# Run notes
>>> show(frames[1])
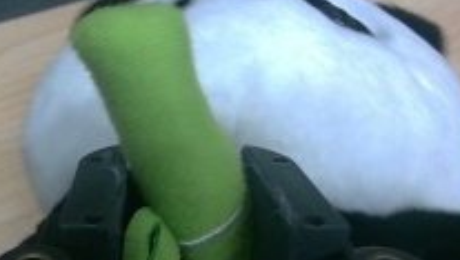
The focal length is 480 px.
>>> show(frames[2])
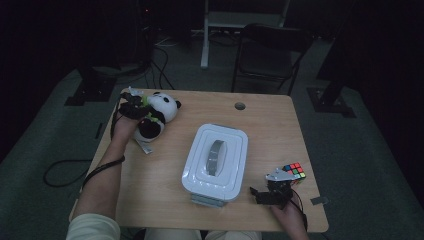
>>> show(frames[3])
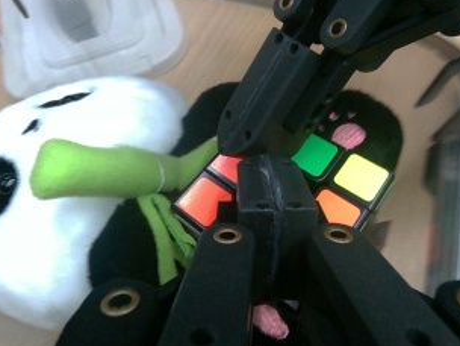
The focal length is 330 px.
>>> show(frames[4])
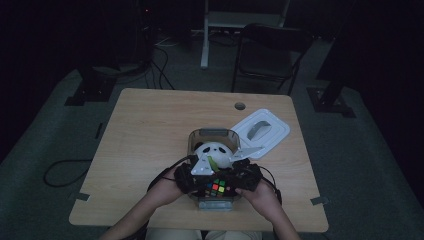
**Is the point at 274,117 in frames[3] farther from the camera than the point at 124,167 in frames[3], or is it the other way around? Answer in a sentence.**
Between the point at 274,117 in frames[3] and the point at 124,167 in frames[3], the object deeper in the scene is the point at 124,167 in frames[3].

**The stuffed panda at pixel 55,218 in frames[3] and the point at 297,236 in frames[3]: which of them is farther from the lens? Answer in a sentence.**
Of the stuffed panda at pixel 55,218 in frames[3] and the point at 297,236 in frames[3], the one farther from the camera is the stuffed panda at pixel 55,218 in frames[3].

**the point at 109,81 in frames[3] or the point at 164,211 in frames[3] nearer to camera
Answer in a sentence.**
Between the point at 109,81 in frames[3] and the point at 164,211 in frames[3], the one that comes first in depth is the point at 164,211 in frames[3].

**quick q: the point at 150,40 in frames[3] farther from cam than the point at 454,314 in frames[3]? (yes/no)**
yes

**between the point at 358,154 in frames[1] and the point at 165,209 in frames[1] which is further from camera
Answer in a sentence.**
Between the point at 358,154 in frames[1] and the point at 165,209 in frames[1], the greater distance from the camera belongs to the point at 358,154 in frames[1].

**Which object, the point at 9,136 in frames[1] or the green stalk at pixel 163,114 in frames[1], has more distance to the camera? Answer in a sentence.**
Given the point at 9,136 in frames[1] and the green stalk at pixel 163,114 in frames[1], the farther one from the lens is the point at 9,136 in frames[1].

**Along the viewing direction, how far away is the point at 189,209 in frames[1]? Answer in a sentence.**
Seen from the camera, the point at 189,209 in frames[1] lies at a depth of 0.088 meters.

